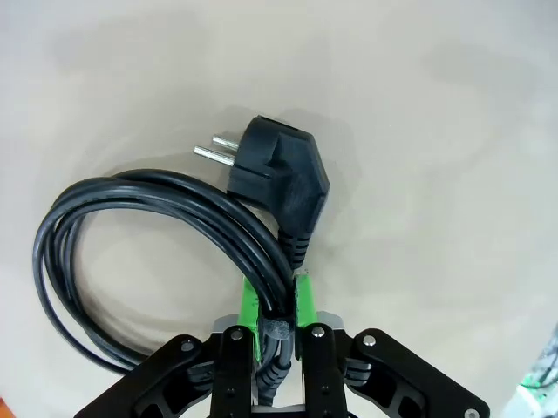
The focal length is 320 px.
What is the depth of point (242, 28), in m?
0.121
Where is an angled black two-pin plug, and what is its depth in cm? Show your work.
Location: (277, 173)
Opposite edges: (250, 204), (317, 147)
Span in the image = √((317 - 250)² + (204 - 147)²) = 88 px
Real span ≈ 3.4 cm
Distance from the camera = focal length × real span / span in the image = 320 × 3.4 / 88 = 12.4 cm
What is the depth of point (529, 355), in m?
0.210
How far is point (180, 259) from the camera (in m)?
0.159
